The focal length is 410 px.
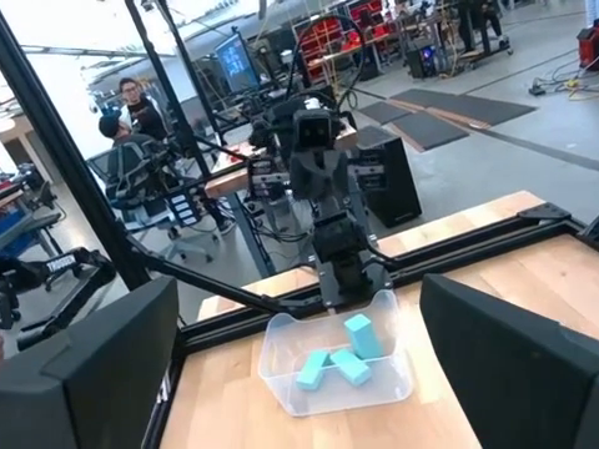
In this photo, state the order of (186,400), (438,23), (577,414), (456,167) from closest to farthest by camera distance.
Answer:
(577,414)
(186,400)
(456,167)
(438,23)

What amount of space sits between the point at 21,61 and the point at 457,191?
2.78m

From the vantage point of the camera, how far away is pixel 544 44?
554.5 centimetres

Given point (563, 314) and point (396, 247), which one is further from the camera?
point (396, 247)

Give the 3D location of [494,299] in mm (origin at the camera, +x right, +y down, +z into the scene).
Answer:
(42, 16, 91)

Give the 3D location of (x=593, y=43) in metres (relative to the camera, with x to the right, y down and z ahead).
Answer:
(2.723, -1.689, 3.930)

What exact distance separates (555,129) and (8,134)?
5624mm

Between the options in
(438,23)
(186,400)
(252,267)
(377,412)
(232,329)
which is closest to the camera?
(377,412)

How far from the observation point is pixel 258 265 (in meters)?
2.12

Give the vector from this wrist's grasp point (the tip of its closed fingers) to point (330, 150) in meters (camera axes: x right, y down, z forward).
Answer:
(0.039, -0.119, 0.449)

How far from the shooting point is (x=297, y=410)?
0.55 meters

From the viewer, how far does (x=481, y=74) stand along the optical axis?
18.019 ft

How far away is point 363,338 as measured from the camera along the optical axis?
1.886 ft

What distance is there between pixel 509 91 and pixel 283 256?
342.6cm

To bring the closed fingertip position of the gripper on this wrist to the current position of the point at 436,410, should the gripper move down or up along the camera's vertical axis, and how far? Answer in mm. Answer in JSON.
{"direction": "down", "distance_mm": 205}

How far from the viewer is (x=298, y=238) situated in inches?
102.18

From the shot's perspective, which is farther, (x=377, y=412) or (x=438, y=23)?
(x=438, y=23)

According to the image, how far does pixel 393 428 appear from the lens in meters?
0.49

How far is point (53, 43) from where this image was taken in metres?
4.21

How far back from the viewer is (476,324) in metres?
0.09

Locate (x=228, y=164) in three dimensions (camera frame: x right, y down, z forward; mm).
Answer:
(-378, -323, 2132)

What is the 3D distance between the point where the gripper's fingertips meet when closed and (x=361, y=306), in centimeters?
61.7

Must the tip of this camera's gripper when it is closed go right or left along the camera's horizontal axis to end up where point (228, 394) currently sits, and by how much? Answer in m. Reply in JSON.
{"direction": "left", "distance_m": 0.115}

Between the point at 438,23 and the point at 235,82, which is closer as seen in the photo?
the point at 235,82

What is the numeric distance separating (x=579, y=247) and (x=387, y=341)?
34.2 centimetres

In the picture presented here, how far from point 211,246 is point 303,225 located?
87.2 cm

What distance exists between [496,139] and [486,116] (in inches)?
22.74
